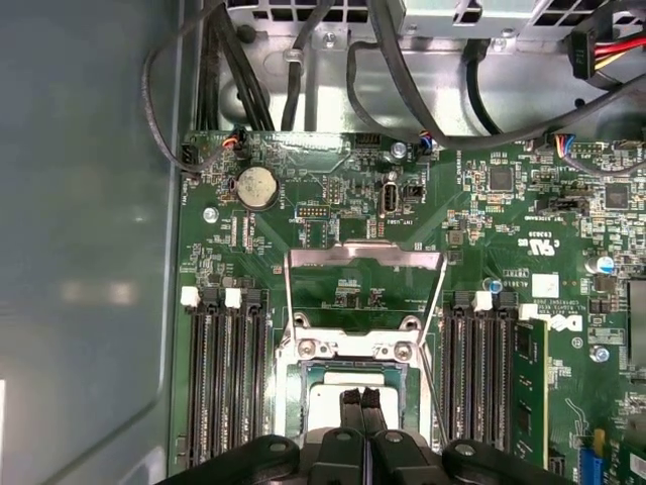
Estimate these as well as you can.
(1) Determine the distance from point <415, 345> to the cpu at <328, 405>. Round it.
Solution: 5 cm
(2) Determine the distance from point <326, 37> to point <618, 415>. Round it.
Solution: 24 cm
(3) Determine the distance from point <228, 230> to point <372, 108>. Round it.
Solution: 10 cm
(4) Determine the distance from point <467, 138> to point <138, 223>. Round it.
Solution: 16 cm
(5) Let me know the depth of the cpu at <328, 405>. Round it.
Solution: 19 cm
